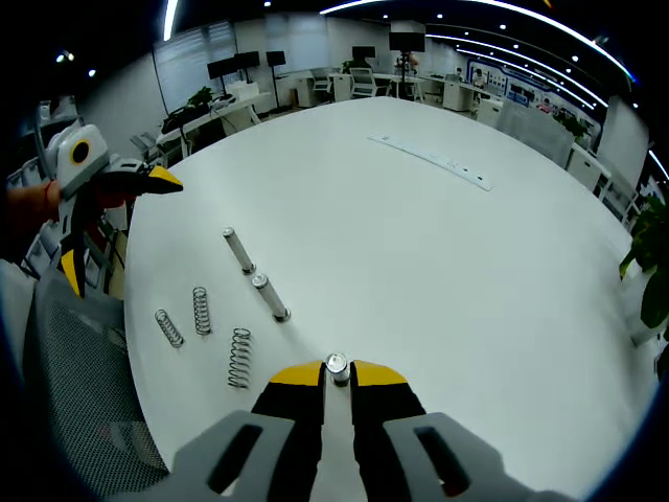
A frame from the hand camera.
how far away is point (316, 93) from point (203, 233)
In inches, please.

184.0

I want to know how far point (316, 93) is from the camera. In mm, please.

3547

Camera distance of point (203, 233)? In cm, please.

28.1

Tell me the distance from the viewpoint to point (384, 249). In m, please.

0.237

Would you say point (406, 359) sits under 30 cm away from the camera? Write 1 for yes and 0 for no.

1

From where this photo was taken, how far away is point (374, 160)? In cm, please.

38.0

